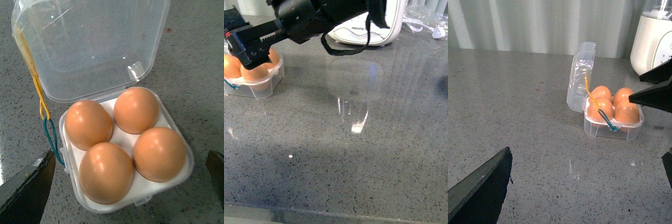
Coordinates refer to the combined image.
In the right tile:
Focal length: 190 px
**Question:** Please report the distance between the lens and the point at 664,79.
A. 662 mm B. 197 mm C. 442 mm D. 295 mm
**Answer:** D. 295 mm

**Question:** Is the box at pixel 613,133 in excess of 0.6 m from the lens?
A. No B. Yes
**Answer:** A. No

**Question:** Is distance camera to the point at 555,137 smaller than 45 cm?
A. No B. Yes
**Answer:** B. Yes

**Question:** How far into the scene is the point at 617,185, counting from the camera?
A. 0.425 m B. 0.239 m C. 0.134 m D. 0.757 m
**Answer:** B. 0.239 m

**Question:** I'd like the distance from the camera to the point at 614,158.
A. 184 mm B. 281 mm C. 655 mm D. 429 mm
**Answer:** B. 281 mm

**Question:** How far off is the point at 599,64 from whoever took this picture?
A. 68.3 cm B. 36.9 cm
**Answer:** A. 68.3 cm

